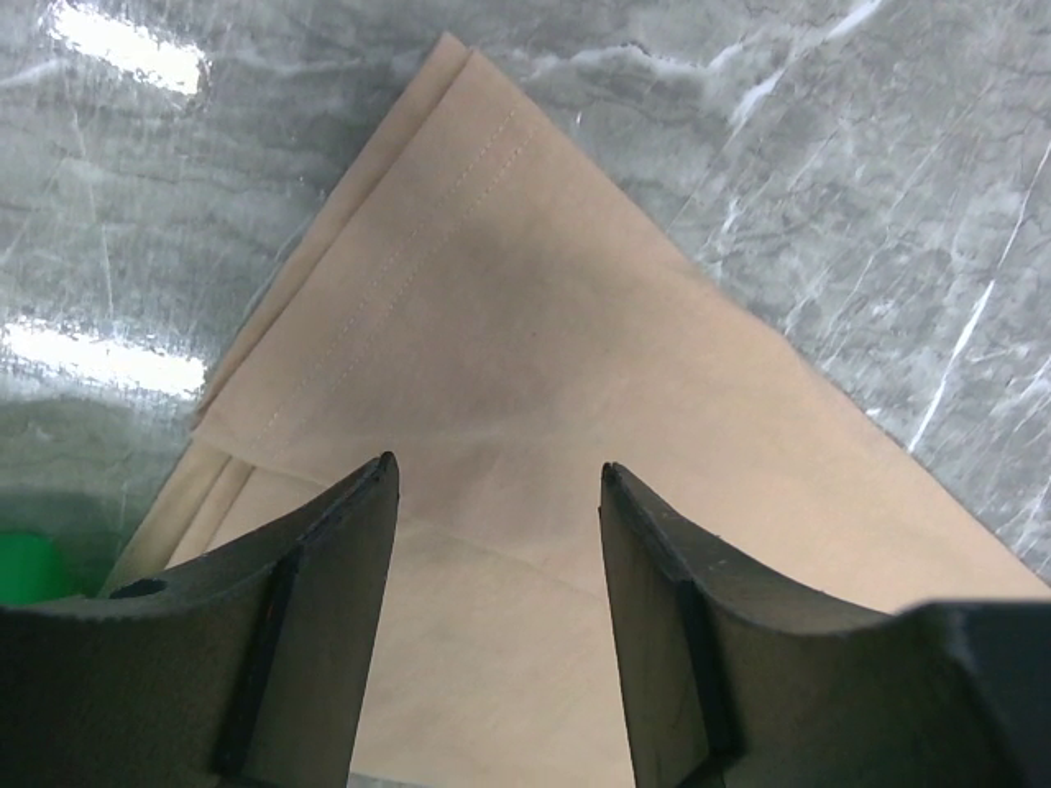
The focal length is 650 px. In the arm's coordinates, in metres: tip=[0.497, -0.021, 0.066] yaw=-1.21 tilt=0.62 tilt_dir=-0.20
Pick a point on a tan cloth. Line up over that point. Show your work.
Tan cloth: pixel (480, 316)
Going straight down, the gripper lands at: (446, 401)
Gap right in the picture: about 0.010 m
Gap up in the picture: about 0.026 m
Picture right, in the arm's axes = (cos(yaw), sin(yaw)) = (cos(-1.21), sin(-1.21)) = (0.353, -0.936)
Picture up, in the arm's axes = (-sin(yaw), cos(yaw)) = (0.936, 0.353)
Move = gap right * picture right + gap up * picture up = 0.010 * (0.353, -0.936) + 0.026 * (0.936, 0.353) = (0.028, 0.000) m
Target = tip + move = (0.497, -0.021) + (0.028, 0.000) = (0.525, -0.021) m
Length of the move = sqrt(0.028^2 + 0.000^2) = 0.028 m
Lined up before the move (within 0.02 m)? 0.028 >= 0.02, so no
